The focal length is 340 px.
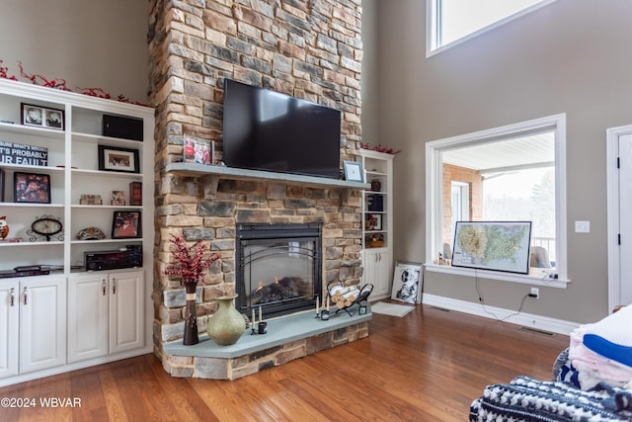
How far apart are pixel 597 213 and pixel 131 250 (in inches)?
173

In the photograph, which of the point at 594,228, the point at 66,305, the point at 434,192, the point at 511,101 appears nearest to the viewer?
the point at 66,305

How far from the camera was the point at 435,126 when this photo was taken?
4727 millimetres

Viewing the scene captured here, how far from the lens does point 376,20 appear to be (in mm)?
5602

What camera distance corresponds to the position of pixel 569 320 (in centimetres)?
353

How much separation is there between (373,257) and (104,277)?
336cm

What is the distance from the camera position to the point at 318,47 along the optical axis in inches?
144

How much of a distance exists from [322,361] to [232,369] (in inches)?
29.8

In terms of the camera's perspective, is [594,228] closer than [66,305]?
No

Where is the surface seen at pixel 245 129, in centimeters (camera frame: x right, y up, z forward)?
(-61, 70, 296)

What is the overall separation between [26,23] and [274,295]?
3.16m

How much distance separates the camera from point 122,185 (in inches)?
125

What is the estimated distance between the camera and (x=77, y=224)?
117 inches

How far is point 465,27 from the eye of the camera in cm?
459

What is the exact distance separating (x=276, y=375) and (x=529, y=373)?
195cm

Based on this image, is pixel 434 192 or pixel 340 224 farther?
pixel 434 192

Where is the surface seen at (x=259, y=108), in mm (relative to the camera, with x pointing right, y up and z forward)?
(-503, 910, 3041)

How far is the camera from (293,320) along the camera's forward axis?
10.5 feet

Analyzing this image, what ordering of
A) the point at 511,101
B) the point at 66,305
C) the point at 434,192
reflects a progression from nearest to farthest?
the point at 66,305, the point at 511,101, the point at 434,192

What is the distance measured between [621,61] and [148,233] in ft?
15.4

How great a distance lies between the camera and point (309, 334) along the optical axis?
2.94 meters

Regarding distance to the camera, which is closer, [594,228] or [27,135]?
[27,135]

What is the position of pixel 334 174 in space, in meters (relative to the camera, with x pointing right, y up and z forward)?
(0.19, 0.38, 3.57)
